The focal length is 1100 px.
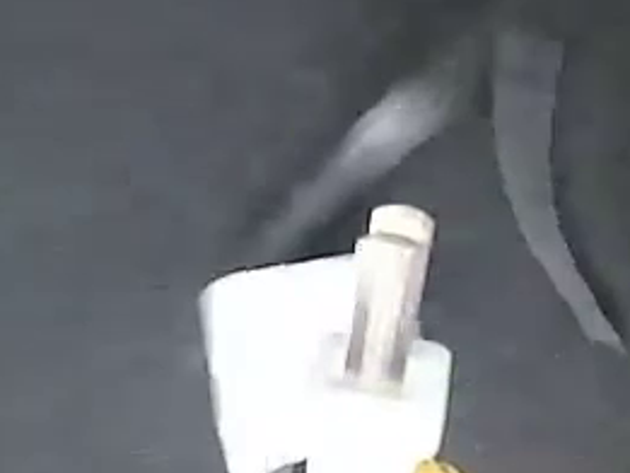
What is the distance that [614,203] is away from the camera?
0.20 metres

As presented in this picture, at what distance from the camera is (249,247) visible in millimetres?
202

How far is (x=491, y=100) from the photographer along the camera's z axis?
190mm

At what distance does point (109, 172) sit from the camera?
198mm

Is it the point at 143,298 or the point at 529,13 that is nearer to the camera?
the point at 529,13

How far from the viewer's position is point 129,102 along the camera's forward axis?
19.3 centimetres

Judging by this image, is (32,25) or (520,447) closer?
(32,25)

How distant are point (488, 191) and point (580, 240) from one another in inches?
0.77

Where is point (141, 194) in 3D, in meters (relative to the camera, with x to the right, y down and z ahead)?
(-0.031, -0.007, 0.199)

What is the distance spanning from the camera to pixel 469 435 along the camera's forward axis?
0.706 ft

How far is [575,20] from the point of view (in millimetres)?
184

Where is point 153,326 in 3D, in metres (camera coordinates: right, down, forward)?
(-0.031, 0.017, 0.209)

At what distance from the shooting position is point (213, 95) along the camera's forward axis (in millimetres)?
192

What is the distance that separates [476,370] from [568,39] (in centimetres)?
6.4

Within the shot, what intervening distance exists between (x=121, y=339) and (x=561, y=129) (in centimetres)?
9.0

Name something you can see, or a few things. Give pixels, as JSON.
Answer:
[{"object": "white two-prong plug", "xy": [365, 377]}]

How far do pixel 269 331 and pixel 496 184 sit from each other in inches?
1.94
